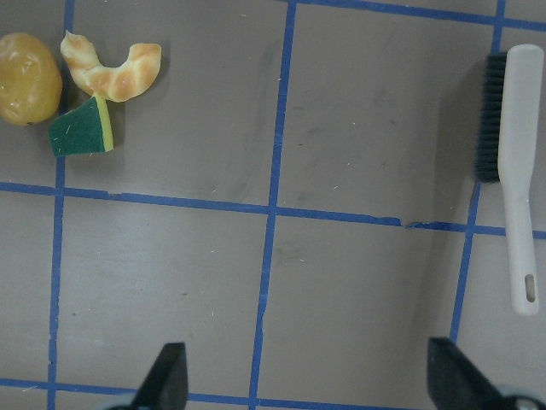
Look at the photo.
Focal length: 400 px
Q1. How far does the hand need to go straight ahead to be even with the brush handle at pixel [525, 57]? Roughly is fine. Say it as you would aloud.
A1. twenty-eight centimetres

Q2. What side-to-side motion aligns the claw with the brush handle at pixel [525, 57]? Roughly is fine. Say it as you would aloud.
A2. right twenty-five centimetres

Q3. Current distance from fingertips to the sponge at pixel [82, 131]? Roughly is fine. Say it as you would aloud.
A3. thirty-six centimetres

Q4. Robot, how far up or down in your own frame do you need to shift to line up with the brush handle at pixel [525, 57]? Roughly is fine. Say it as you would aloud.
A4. up nineteen centimetres

